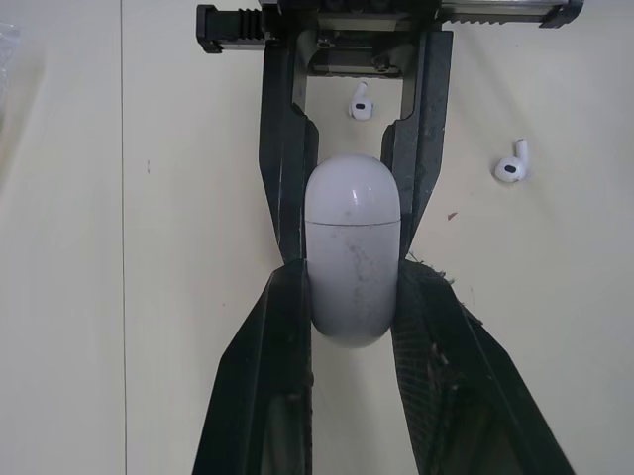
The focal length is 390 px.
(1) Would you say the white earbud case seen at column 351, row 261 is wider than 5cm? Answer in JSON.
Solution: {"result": false}
